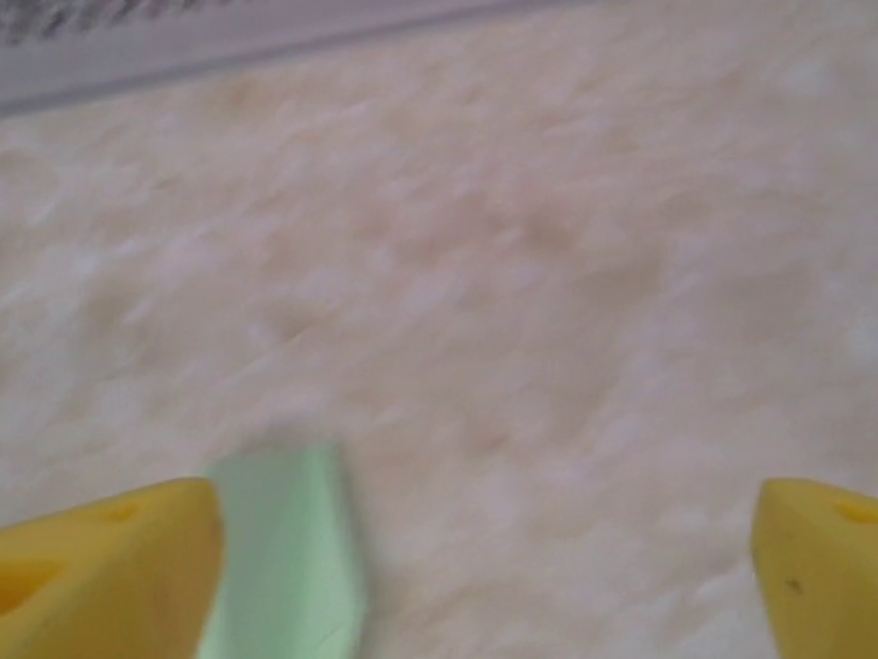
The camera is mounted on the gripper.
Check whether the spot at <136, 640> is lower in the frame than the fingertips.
Yes.
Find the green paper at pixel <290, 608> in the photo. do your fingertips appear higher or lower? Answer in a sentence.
In the photo, the fingertips appear higher than the green paper at pixel <290, 608>.
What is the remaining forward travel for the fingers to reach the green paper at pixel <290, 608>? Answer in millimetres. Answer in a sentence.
The gripper's remaining advance to be level with the green paper at pixel <290, 608> is 145 millimetres.
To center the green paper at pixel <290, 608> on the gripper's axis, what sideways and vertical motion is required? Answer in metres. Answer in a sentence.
The sideways and vertical offset from the gripper's axis to the green paper at pixel <290, 608> is 0.089 metres to the left and 0.214 metres down.
